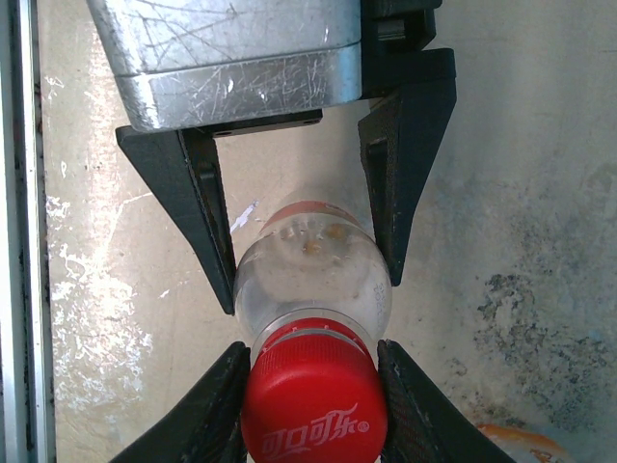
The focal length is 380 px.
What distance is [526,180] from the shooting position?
34.1cm

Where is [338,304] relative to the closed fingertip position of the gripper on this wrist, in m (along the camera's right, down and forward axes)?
(0.008, -0.009, 0.023)

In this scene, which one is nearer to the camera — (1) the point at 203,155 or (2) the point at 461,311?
(1) the point at 203,155

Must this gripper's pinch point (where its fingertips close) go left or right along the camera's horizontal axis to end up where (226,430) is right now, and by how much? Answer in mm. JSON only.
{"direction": "left", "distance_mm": 18}

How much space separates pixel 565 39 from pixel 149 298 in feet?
1.389

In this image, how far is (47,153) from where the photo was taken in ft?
0.945

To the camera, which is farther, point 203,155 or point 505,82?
point 505,82

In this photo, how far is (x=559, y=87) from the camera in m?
0.335

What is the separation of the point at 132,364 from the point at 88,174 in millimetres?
159

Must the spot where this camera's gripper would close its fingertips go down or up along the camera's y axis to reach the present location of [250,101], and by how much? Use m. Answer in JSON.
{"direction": "up", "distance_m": 0.053}

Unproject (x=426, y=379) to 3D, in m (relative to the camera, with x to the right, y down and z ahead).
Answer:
(0.022, 0.028, 0.071)

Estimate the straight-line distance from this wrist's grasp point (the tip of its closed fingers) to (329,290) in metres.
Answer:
0.029

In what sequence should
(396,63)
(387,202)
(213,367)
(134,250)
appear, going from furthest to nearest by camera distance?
1. (134,250)
2. (387,202)
3. (396,63)
4. (213,367)

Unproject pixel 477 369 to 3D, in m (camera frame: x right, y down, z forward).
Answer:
(0.159, 0.133, 0.354)

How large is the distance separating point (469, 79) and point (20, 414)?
0.470 m

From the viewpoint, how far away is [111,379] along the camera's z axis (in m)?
0.311

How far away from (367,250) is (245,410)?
7.7cm

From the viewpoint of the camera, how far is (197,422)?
0.187 feet

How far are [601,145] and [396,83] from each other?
0.338 metres

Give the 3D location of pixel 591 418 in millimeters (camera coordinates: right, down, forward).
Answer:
(284, 190, 376)

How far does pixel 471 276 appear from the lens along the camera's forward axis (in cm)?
34.3

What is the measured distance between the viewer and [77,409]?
310 millimetres

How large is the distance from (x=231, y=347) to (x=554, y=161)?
0.364 m

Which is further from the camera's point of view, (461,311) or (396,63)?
(461,311)

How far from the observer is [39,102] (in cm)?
28.6

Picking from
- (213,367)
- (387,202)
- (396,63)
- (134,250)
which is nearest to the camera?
(213,367)

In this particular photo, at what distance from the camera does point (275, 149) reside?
30.9 cm
